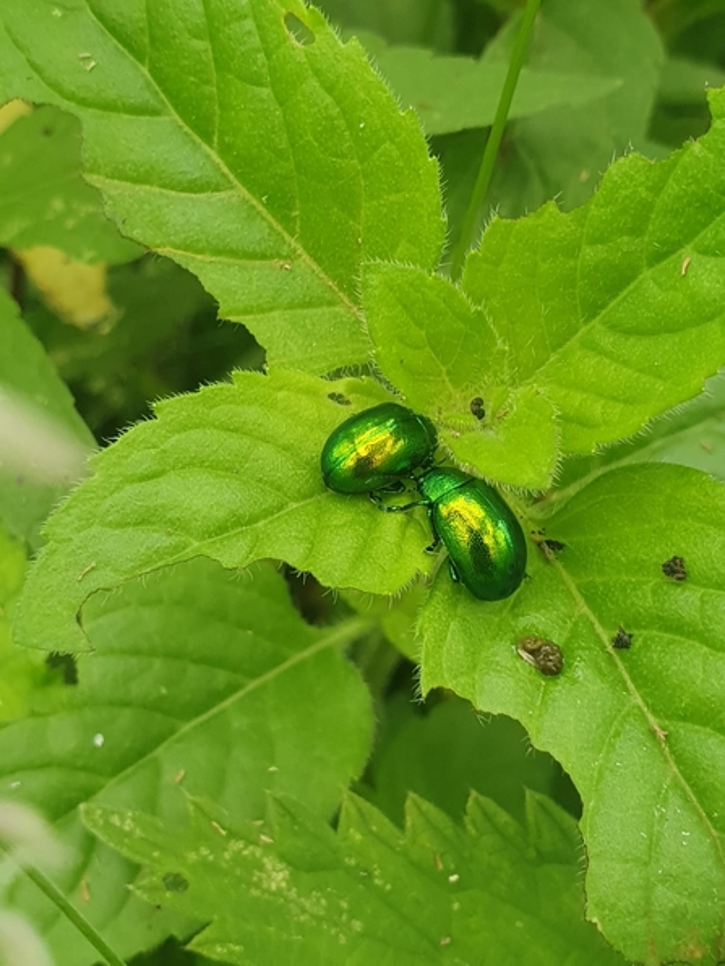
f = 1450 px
- which is nearer, point <15, 180> or point <477, 830>
- point <477, 830>
- What's the length of the vector from the shiny metallic green shell seen at <476, 532> to the green leaf seen at <218, 501>?
- 0.6 inches
- What's nearer the camera in this picture, the shiny metallic green shell seen at <476, 532> or point <28, 164>?
- the shiny metallic green shell seen at <476, 532>
- Measure how far point <477, 830> and point <15, 180> are from each other.
- 2.7 inches
- What's the length of the vector from point <2, 652> to point <28, 164>?
- 1.8 inches
- what depth is the green leaf seen at <218, 501> at
- 3.5 inches
